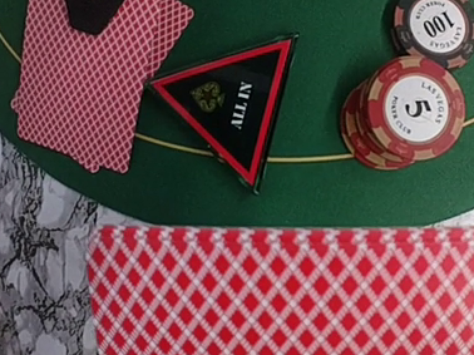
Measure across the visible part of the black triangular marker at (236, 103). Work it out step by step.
Actual size ≈ 5.1 cm
Endpoints: (202, 137), (291, 50)
Size in pixels = √((291 − 202)² + (137 − 50)²) = 124 px
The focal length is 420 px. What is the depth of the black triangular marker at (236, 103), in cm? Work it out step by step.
Depth = focal length × actual size / size in pixels = 420 × 5.1 / 124 = 17.3 cm
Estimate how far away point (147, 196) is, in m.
0.18
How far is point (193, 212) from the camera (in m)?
0.18
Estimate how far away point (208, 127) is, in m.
0.17
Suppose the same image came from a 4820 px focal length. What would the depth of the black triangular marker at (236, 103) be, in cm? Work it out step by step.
Depth = focal length × actual size / size in pixels = 4820 × 5.1 / 124 = 198.2 cm
